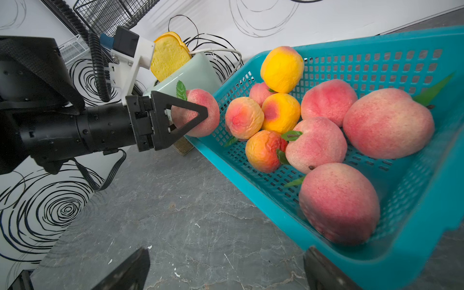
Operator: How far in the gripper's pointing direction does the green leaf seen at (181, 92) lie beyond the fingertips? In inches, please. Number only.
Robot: 7.8
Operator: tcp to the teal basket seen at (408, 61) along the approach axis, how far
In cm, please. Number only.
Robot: 15.9
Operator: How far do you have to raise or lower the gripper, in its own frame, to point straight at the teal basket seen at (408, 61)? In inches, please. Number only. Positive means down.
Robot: -3.3
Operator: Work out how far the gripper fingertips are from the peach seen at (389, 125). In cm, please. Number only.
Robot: 20.5
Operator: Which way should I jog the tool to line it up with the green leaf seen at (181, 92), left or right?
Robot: left
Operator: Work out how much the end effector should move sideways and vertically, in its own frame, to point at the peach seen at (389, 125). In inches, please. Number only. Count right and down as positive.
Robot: [6.9, -1.0]
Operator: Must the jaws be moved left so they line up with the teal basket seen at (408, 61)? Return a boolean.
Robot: False
